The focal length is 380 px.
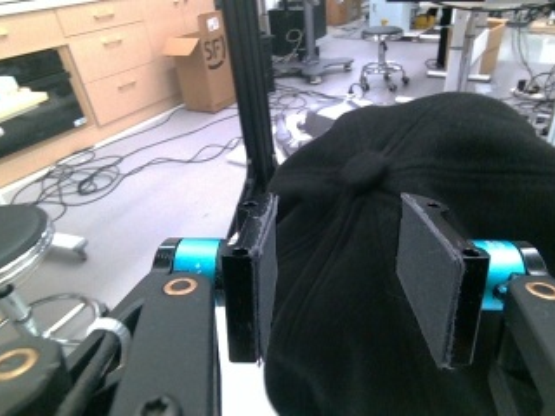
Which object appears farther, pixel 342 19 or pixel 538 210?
pixel 342 19

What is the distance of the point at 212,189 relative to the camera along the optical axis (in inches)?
75.22

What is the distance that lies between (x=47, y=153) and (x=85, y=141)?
0.247 metres

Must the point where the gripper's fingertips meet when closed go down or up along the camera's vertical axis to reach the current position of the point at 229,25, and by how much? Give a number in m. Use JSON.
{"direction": "up", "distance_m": 0.543}

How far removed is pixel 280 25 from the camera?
11.397 feet

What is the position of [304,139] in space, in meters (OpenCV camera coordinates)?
(0.153, -0.382, 2.099)

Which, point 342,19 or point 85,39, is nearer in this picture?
point 85,39

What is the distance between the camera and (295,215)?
0.643 feet

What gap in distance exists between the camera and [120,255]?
155.0cm

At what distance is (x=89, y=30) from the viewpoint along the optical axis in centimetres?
234.3

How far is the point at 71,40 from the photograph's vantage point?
7.476 ft

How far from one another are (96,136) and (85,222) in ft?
3.245

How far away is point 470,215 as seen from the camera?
6.11 inches

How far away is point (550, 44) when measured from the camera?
321.5 cm

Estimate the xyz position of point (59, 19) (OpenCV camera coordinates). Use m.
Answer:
(-1.227, -1.065, 2.198)

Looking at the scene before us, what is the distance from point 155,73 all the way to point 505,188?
9.769 feet

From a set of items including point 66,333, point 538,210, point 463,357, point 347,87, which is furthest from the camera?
point 347,87

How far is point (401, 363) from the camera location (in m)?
0.146

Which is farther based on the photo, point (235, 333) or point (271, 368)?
point (271, 368)

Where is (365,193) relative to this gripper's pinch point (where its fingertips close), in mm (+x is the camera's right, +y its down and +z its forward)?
(21, -14, 50)

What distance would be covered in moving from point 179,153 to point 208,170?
332 millimetres

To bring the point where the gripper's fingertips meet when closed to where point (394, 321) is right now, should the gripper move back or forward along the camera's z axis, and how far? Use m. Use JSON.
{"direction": "forward", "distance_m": 0.033}

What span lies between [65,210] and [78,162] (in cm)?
56.8

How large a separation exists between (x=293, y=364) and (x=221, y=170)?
1949mm

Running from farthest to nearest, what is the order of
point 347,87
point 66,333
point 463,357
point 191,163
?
point 347,87
point 191,163
point 66,333
point 463,357

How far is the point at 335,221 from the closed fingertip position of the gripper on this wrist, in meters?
0.060

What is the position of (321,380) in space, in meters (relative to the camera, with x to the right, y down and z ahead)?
(0.020, 0.077, 0.168)
